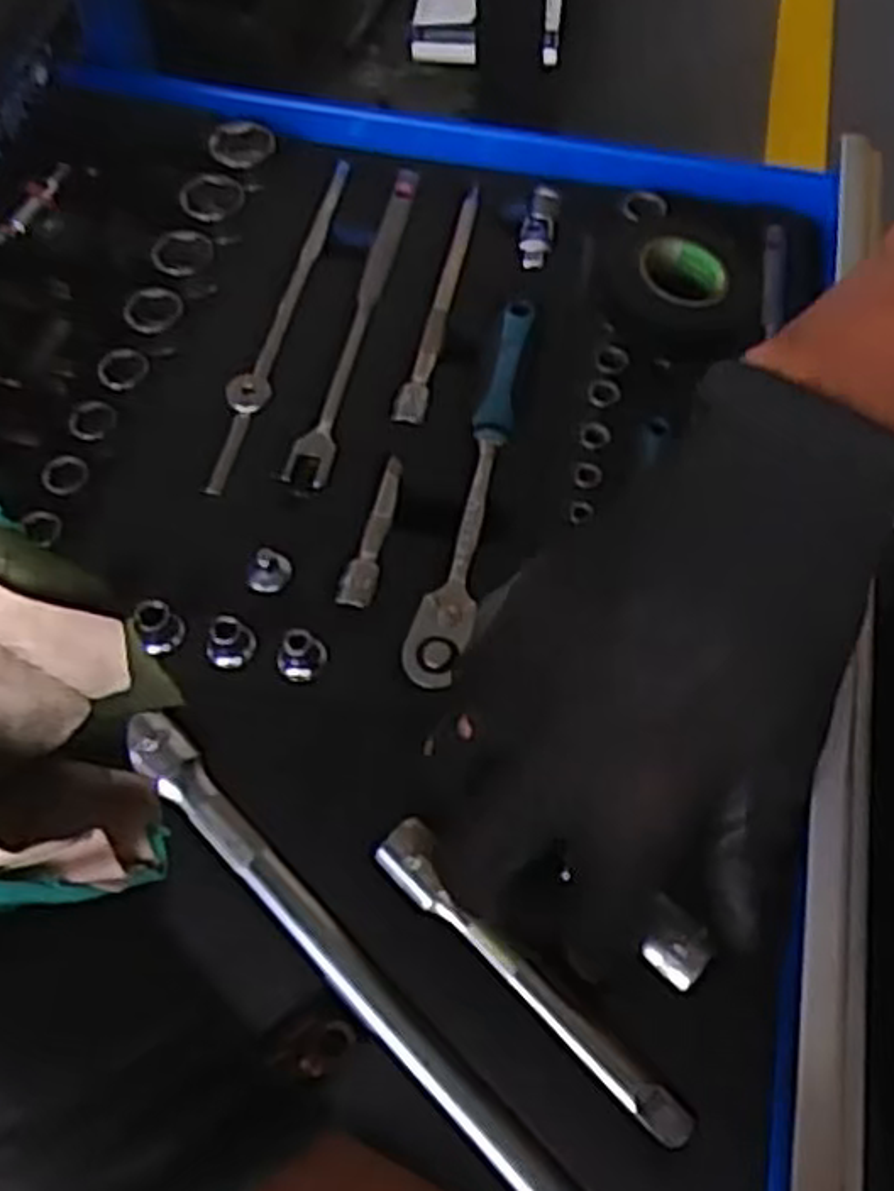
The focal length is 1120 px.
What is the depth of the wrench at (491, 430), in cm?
43.1
